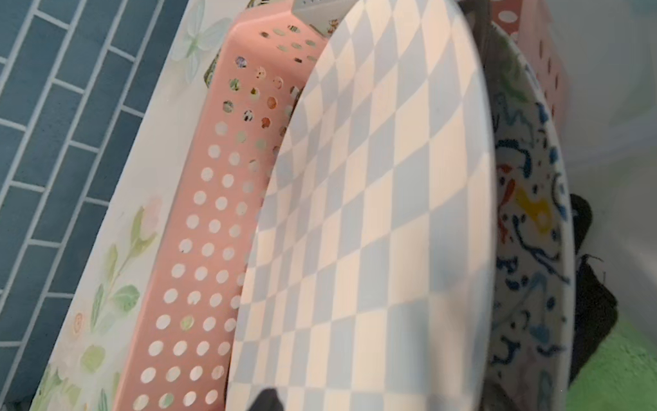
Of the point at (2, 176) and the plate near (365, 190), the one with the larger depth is the point at (2, 176).
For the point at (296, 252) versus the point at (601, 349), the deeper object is the point at (296, 252).
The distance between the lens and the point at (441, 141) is 12.2 cm.
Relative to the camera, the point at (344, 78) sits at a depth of 22.0 cm.
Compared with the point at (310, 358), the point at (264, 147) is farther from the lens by 14.4 cm.
